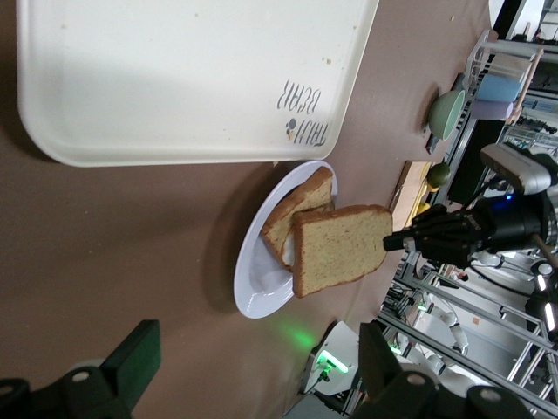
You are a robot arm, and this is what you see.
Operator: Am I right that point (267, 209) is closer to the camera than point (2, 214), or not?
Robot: no
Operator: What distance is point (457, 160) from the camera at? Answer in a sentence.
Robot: I'd say 184.8cm.
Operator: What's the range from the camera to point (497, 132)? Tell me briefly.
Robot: Depth: 173.9cm.
